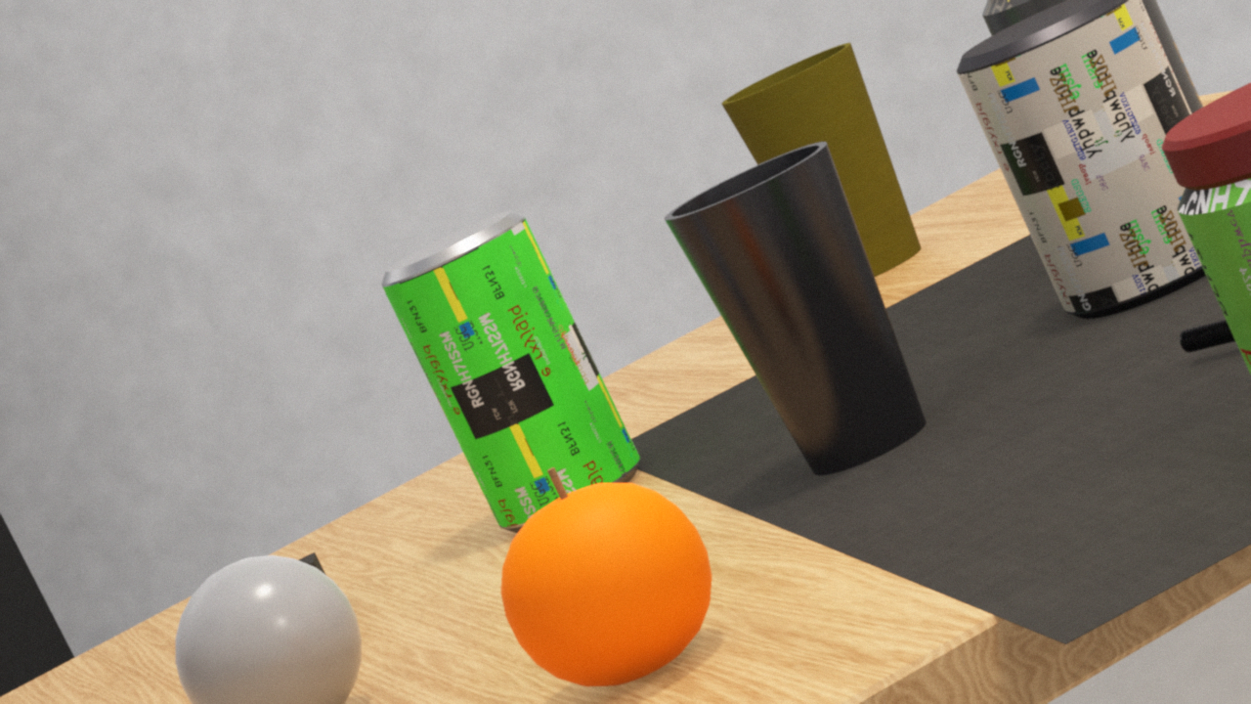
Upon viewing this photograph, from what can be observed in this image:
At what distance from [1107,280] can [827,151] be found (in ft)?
0.41

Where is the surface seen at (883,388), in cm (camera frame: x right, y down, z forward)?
(9.3, 1.3, 109.4)

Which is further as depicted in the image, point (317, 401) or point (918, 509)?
point (317, 401)

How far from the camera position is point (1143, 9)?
3.734 ft

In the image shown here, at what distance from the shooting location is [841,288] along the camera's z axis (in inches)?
42.71

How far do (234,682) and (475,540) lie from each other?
0.839 ft

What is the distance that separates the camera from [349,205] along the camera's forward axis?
372.2 cm

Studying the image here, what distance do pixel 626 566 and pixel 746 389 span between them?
0.43 m

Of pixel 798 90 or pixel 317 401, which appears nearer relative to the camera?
pixel 798 90

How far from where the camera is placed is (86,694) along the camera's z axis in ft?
4.51

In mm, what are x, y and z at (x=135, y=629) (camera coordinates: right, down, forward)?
(-240, 136, 1487)

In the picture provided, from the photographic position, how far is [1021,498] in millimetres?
947

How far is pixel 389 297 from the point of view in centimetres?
125.8

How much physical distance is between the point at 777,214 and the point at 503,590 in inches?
7.92

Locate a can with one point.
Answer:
[509, 367]

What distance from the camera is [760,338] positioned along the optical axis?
1.09 metres

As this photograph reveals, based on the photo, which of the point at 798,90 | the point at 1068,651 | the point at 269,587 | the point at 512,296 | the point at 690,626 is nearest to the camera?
the point at 1068,651

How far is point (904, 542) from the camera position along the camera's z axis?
96.1 centimetres

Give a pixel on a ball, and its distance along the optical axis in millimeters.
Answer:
(268, 637), 1056 millimeters
